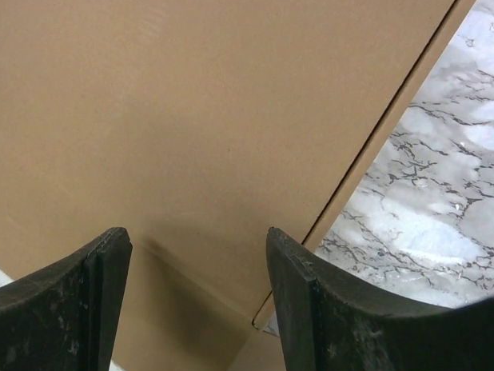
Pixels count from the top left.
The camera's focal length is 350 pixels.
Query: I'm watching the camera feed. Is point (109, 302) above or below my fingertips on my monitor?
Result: Below
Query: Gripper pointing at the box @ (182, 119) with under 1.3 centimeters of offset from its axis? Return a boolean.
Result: False
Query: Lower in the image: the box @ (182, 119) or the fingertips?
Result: The fingertips
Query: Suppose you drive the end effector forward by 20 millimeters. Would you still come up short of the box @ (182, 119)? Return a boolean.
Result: True
